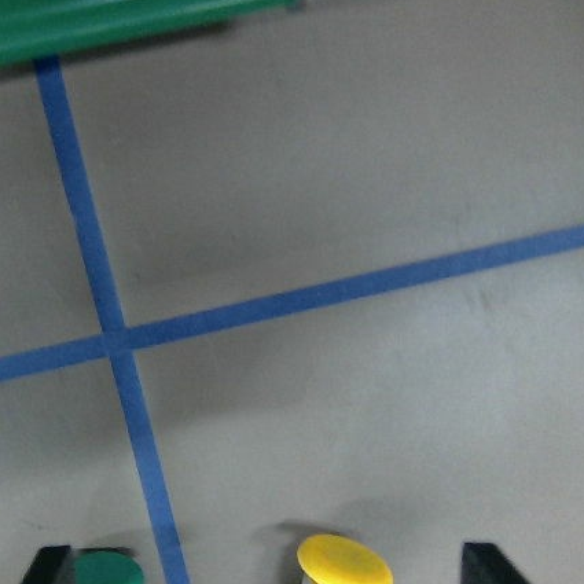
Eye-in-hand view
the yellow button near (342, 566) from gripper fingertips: 11.3 cm.
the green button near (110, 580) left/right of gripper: Left.
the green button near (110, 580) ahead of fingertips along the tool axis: 8.8 cm.
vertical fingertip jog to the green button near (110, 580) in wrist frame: 5.4 cm down.
